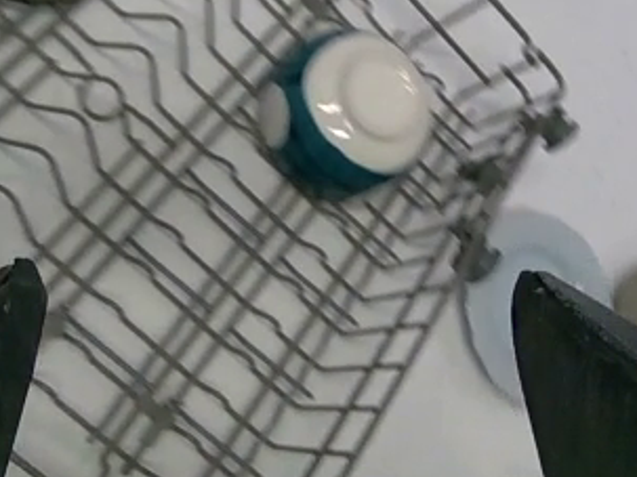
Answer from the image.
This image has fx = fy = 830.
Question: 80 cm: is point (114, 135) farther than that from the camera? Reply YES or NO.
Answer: NO

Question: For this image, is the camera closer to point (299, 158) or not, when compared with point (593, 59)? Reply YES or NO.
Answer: YES

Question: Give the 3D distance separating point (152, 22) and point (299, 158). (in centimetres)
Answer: approximately 13.0 cm

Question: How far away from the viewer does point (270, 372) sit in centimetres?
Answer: approximately 52.4 cm

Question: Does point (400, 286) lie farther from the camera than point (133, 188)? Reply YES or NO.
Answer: YES

